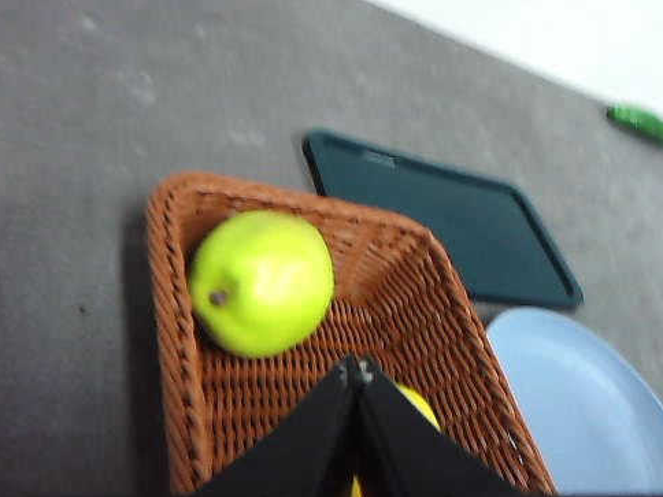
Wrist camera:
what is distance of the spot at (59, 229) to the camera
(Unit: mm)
approximately 346 mm

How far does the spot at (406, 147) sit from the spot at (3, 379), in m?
approximately 0.421 m

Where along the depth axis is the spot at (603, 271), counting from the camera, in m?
approximately 0.650 m

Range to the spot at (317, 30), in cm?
approximately 67.3 cm

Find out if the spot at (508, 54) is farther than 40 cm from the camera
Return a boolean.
true

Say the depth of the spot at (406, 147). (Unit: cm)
approximately 60.5 cm

